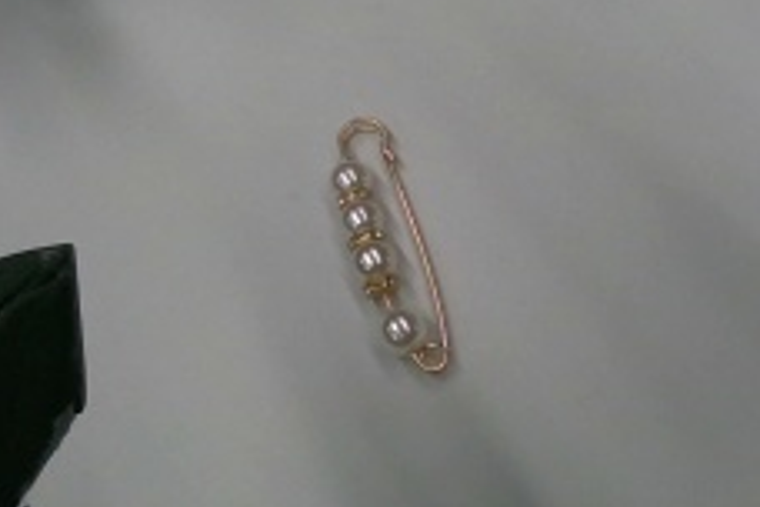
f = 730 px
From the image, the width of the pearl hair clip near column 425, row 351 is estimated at 19 millimeters.
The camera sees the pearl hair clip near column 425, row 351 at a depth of 177 millimeters.
